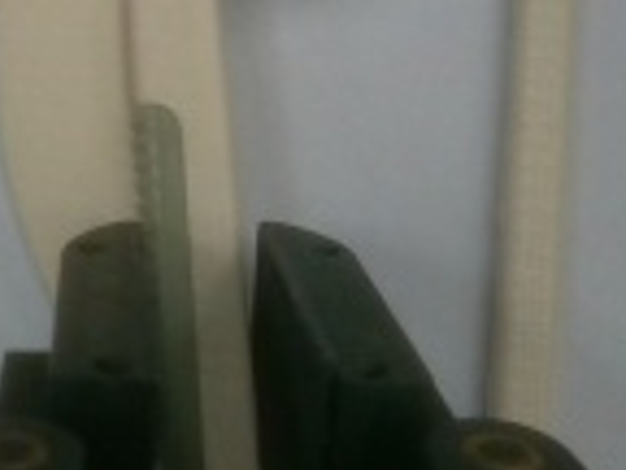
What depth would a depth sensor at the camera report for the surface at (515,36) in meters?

Approximately 0.12 meters.

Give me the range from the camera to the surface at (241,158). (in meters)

Roughly 0.10 meters.

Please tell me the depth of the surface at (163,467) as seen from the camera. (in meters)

Close to 0.09 meters.

